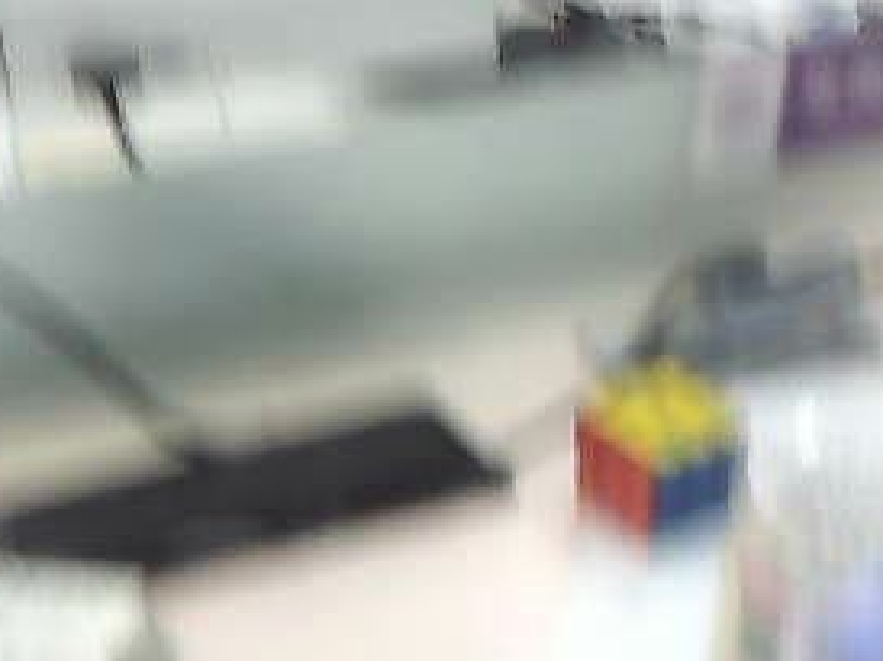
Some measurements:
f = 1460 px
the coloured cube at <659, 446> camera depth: 665 millimeters
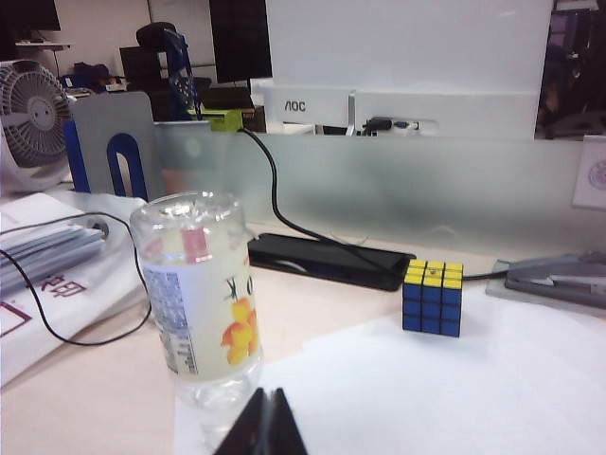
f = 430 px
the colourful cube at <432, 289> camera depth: 431 millimeters
